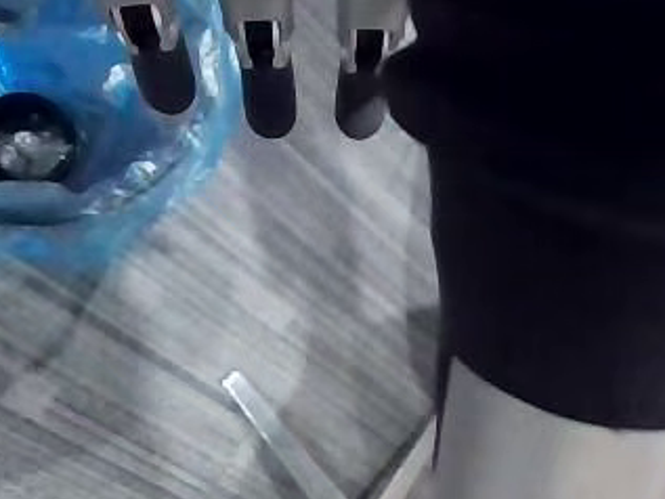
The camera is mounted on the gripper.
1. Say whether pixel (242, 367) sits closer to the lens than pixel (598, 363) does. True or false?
false
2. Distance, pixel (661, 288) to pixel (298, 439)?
approx. 27.0 inches
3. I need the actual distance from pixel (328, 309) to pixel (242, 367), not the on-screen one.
approx. 4.5 inches
